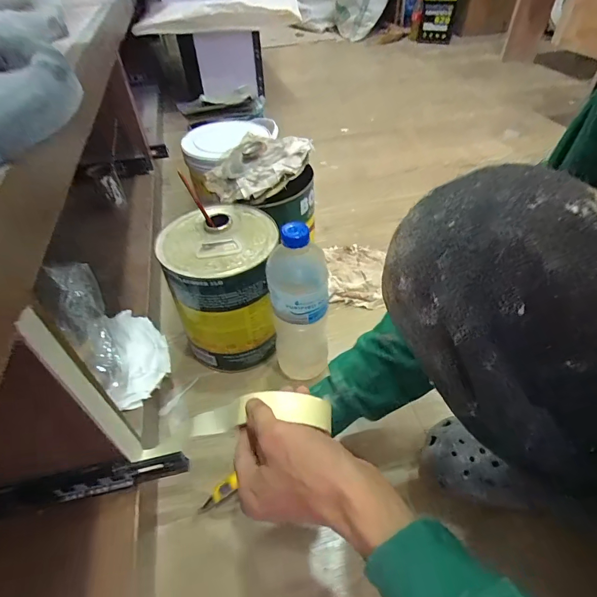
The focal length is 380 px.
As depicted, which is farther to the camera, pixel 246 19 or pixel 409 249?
pixel 246 19

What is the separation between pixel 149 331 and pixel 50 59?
0.361m

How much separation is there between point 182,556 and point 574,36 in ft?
5.274

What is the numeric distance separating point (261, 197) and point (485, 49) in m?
2.215

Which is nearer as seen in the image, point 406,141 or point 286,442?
point 286,442

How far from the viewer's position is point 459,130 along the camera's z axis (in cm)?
168.0

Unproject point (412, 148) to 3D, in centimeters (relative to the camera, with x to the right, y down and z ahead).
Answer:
(46.7, -61.2, 155.3)

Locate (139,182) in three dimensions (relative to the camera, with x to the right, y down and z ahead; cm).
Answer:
(-35.7, -26.1, 85.5)

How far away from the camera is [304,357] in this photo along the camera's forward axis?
56.1 centimetres

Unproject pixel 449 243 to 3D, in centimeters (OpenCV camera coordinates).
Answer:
(7.2, -2.6, 18.2)

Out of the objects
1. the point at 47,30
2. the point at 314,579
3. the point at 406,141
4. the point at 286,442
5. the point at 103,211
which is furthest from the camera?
the point at 406,141

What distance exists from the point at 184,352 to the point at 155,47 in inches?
43.64

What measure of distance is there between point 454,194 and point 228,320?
38.0cm

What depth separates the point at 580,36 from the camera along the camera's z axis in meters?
1.131

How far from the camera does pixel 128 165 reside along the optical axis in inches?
34.81

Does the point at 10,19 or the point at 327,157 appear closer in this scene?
the point at 10,19

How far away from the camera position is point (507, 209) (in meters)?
0.172

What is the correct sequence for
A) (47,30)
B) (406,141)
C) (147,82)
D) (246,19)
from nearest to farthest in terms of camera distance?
(47,30)
(246,19)
(147,82)
(406,141)

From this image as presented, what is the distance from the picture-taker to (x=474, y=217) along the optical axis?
17.7 cm

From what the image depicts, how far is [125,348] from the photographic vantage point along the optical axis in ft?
1.737

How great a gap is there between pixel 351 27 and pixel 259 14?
1.394 m

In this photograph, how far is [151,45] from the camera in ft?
3.981

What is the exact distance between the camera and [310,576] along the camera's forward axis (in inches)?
16.62
